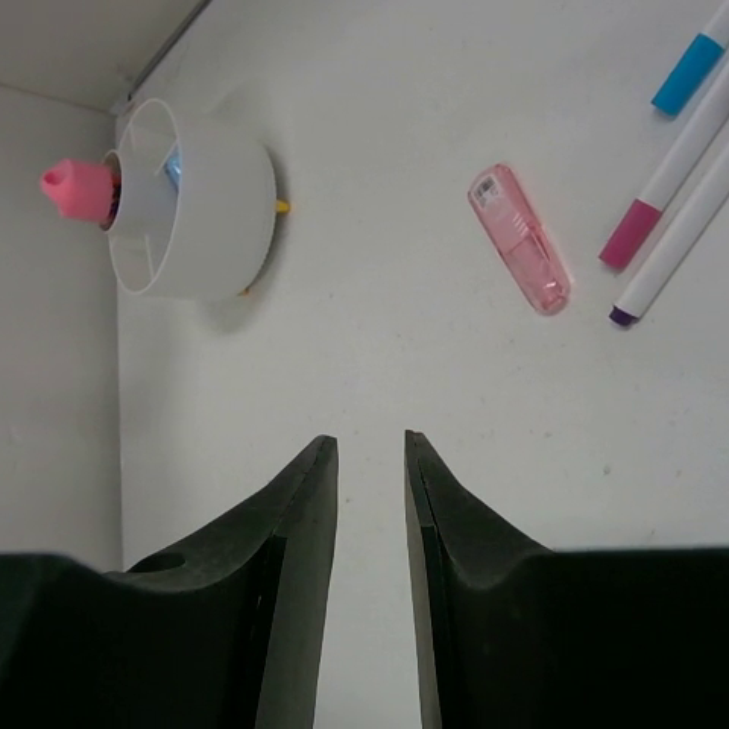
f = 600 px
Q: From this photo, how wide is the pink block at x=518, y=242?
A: 24 millimeters
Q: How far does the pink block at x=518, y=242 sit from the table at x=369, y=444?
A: 171 millimeters
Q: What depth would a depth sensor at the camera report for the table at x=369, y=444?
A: 404 millimeters
